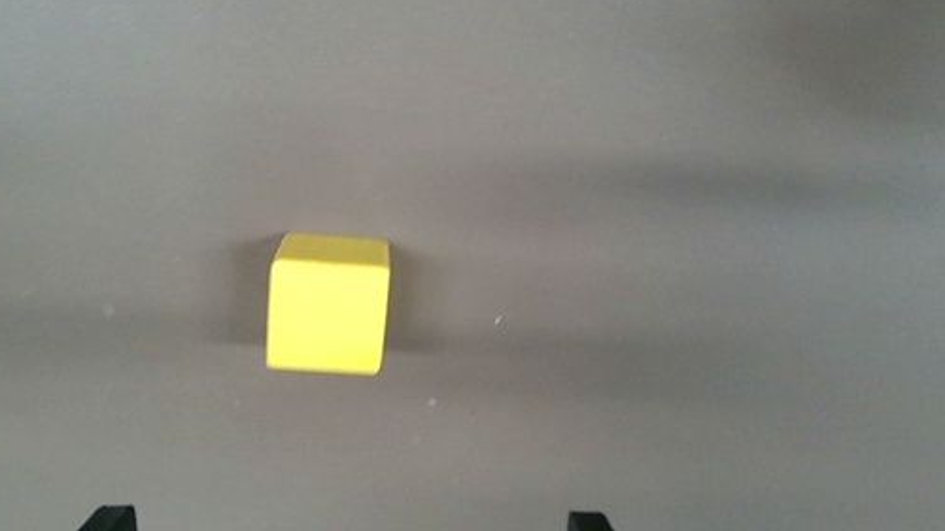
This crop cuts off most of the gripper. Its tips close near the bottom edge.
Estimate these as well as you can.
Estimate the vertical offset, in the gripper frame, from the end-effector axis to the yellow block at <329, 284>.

34 millimeters up

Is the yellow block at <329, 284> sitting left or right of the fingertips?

left

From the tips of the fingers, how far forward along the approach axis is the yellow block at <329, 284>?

~151 millimeters

